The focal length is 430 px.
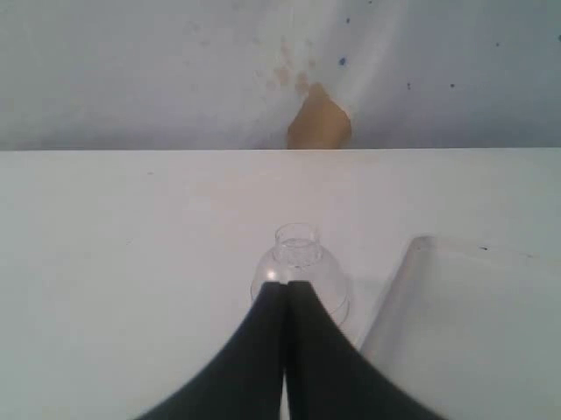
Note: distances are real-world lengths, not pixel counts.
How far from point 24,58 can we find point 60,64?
0.057 metres

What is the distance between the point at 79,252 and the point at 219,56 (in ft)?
1.221

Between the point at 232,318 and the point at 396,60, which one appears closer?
the point at 232,318

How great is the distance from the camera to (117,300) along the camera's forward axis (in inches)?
16.18

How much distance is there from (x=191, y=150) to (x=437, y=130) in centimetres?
41.5

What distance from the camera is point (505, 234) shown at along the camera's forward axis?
48.4cm

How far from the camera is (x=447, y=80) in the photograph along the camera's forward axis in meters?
0.683

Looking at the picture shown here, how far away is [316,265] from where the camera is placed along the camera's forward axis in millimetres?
372

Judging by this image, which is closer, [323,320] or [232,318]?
[323,320]

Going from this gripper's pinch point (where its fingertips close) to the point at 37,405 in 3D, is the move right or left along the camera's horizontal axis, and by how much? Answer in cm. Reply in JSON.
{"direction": "left", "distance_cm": 17.7}

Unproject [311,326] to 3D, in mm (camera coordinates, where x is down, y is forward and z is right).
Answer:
(28, 90, 7)

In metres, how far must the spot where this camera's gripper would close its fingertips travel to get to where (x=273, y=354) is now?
0.040

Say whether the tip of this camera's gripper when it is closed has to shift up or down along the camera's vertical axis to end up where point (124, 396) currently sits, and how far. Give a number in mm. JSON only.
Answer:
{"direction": "down", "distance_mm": 120}

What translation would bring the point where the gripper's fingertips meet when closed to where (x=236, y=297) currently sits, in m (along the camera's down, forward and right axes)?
(0.069, 0.289, -0.042)

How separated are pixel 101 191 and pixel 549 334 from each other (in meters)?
0.542

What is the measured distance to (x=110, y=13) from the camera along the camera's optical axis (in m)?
0.661

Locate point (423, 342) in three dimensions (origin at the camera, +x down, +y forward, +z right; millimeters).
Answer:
(125, 357, 119)

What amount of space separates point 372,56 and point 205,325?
19.20 inches

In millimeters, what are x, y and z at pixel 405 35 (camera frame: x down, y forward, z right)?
(-234, 655, 191)

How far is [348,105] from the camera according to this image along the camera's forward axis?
2.342ft

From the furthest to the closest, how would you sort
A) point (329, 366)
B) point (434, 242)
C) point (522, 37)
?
point (522, 37) → point (434, 242) → point (329, 366)

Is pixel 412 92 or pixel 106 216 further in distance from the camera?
pixel 412 92

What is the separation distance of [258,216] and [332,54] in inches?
12.02

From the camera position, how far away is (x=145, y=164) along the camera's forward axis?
673 millimetres

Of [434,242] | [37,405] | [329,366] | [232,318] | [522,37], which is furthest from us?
[522,37]

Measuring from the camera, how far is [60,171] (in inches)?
25.95

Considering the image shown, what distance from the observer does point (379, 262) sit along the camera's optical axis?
0.447 metres
